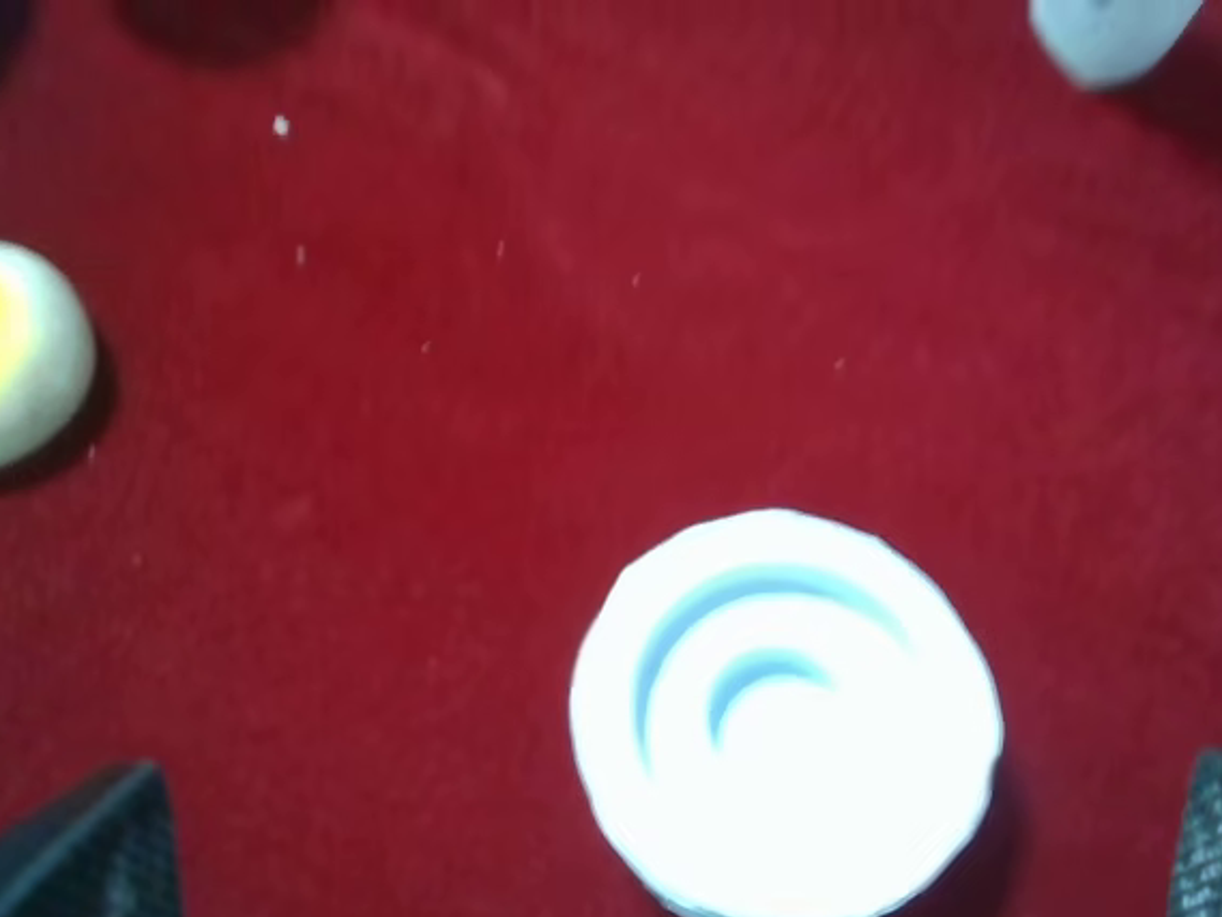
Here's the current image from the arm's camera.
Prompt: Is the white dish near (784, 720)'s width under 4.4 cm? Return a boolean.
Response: False

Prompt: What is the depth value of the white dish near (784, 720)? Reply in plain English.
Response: From the lens, the white dish near (784, 720) is about 33.7 cm away.

